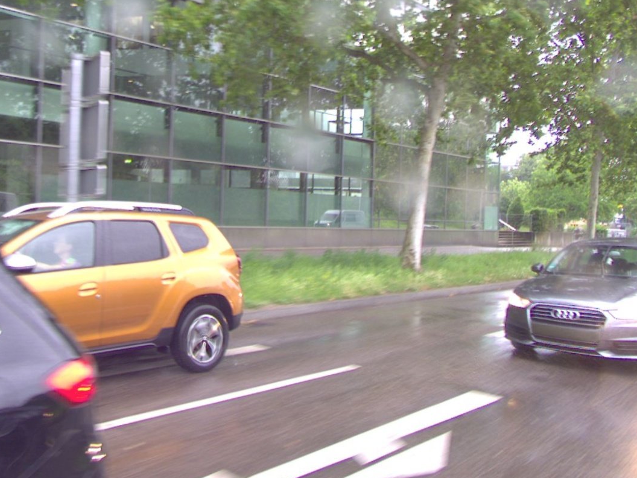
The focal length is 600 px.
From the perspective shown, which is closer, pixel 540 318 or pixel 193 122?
pixel 540 318

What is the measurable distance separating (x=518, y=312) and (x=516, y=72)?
13.9m

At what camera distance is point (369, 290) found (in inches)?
500

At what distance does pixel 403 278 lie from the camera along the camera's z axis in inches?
559

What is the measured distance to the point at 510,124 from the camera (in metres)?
26.7

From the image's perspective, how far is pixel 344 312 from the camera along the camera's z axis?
36.2 feet

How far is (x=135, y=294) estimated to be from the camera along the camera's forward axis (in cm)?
539

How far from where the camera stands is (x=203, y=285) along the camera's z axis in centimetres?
603

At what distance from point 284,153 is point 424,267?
63.3 feet

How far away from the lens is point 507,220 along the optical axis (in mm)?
53583

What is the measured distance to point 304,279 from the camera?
494 inches

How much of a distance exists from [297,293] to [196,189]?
6477 cm

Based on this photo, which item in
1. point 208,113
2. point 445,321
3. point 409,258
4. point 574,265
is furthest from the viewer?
point 208,113

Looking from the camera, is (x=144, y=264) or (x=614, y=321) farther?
(x=614, y=321)

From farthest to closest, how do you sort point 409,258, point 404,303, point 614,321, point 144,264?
point 409,258 > point 404,303 > point 614,321 > point 144,264

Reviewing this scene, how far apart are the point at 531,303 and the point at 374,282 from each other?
5.76 m

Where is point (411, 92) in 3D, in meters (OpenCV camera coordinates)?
(2.96, -4.65, 20.42)

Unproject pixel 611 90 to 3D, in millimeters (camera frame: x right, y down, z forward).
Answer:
(11024, -5539, 25233)

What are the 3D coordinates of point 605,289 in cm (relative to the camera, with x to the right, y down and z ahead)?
(305, 52, 719)

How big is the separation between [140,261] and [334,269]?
9.66 meters

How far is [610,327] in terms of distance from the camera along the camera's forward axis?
7.02 m

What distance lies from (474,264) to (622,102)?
29.9 ft

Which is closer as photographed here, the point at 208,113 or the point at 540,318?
the point at 540,318
